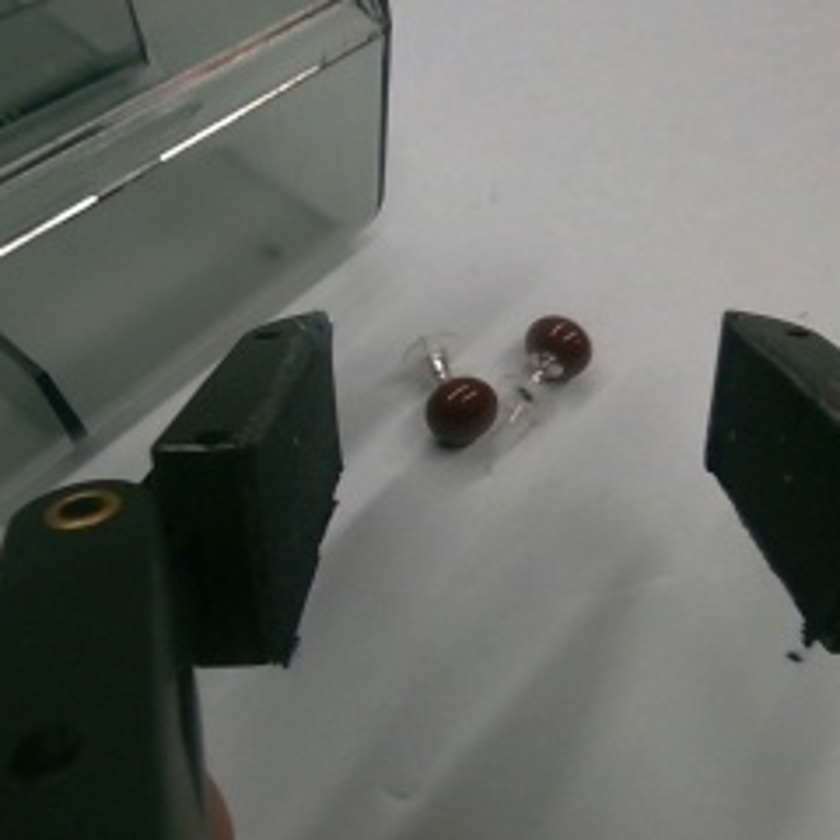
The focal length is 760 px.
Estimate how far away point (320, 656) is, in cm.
10.1
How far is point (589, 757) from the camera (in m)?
0.098
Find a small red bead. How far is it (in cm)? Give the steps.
Location: (463, 397)
Edge pixels: (428, 413), (495, 413)
Apparent size = 495 - 428 = 67 px
Real size ≈ 1.0 cm
Depth = focal length * real size / apparent size = 760 * 1.0 / 67 = 11.3 cm
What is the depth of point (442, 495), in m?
0.115
